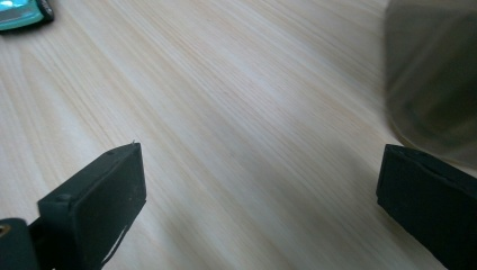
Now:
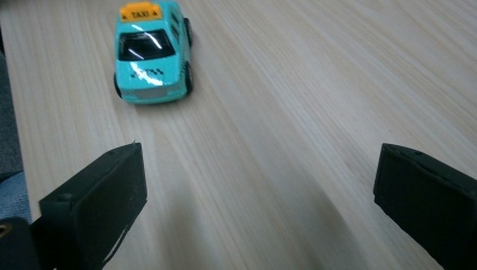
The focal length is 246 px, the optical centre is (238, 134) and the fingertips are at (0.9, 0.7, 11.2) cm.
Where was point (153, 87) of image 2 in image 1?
[7, 8]
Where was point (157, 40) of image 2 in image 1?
out of view
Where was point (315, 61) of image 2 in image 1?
out of view
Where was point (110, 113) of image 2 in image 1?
out of view
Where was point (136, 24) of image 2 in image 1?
out of view
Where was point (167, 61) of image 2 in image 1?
out of view
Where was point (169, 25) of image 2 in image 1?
out of view
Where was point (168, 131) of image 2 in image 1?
[33, 50]
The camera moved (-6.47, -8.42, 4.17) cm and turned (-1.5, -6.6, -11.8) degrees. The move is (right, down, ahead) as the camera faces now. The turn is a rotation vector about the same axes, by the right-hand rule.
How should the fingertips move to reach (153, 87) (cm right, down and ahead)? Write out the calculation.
Match in image 1: (7, 8)
Lens distortion: small
With the camera's turn undone = (7, 8) rotated by (1.5, 6.6, 11.8) degrees = (80, -28)
Parallax in y = -28 - 87 = -115 px
Pixels from centre = -28 - 134 = -162 px
Depth = (focal length * move down - pixels from centre * move ahead) / parallax = (246 * (-8.42) - (-162) * 4.17) / (-115) = (-2071.32 - (-675.54)) / (-115) = -1395.78 / (-115) = 12.1 cm
Right of the camera = (x - centre x) * depth / focal length = (153 - 238) * 12.1 / 246 = -4.2 cm
Down from the camera = (y - centre y) * depth / focal length = (87 - 134) * 12.1 / 246 = -2.3 cm
From the fingertips = (right, down, depth) - fingertips = (-4.2, -2.3, 12.1) - (0.9, 0.7, 11.2) = (-5.1, -3.0, 0.9) cm
Would closing now pinch that exact spot? no
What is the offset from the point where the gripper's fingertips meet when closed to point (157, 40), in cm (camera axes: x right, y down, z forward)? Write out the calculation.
Match in image 1: out of view, so can't triangulate
Depth by eye: about 12.2 cm
Right of the camera = (x - centre x) * depth / focal length = (157 - 238) * 12.2 / 246 = -4.0 cm
Down from the camera = (y - centre y) * depth / focal length = (40 - 134) * 12.2 / 246 = -4.7 cm
From the fingertips = (right, down, depth) - fingertips = (-4.0, -4.7, 12.2) - (0.9, 0.7, 11.2) = (-4.9, -5.4, 1.0) cm
Would closing now pinch that exact spot? no
